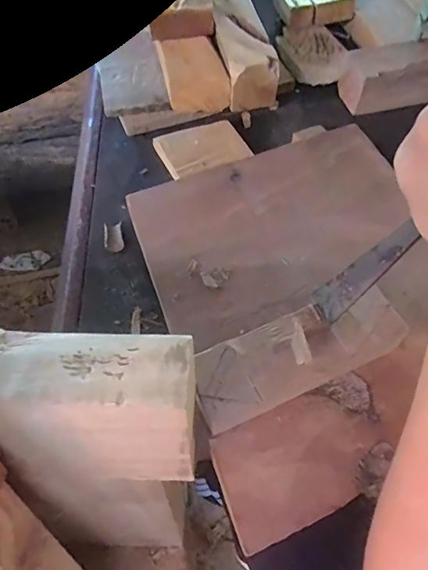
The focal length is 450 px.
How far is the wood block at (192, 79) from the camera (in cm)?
41.0
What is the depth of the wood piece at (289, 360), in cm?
27.6
